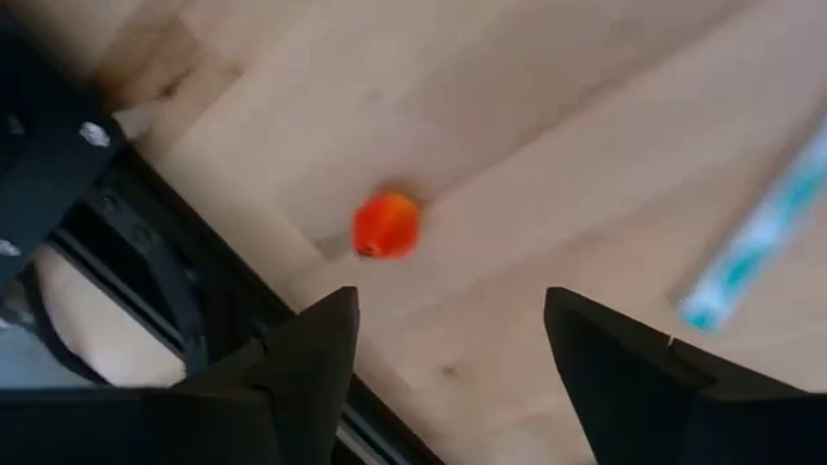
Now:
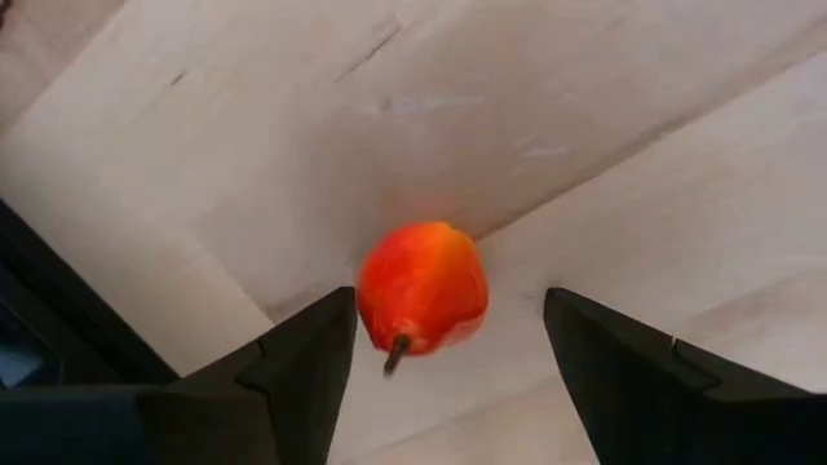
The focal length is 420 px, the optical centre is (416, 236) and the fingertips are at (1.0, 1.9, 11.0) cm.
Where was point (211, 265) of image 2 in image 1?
[282, 220]
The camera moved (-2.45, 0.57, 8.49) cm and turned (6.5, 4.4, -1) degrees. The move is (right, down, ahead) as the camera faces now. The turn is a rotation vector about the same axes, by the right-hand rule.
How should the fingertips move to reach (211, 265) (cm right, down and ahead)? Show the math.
Same point in image 1: (282, 220)
Lens distortion: small
With the camera's turn undone = (282, 220) rotated by (-6.5, -4.4, 1) degrees = (245, 265)
Disparity in x = 245 - 211 = 34 px
Pixels from centre = 245 - 416 = -171 px
Depth = (focal length * move right - pixels from centre * move ahead) / disparity = (420 * (-2.45) - (-171) * 8.49) / 34 = (-1029 - (-1451.79)) / 34 = 422.79 / 34 = 12.4 cm
Right of the camera = (x - centre x) * depth / focal length = (211 - 416) * 12.4 / 420 = -6.1 cm
Down from the camera = (y - centre y) * depth / focal length = (265 - 236) * 12.4 / 420 = 0.9 cm
From the fingertips = (right, down, depth) - fingertips = (-6.1, 0.9, 12.4) - (1.0, 1.9, 11.0) = (-7.1, -1.0, 1.4) cm
Would closing now pinch that exact spot? no
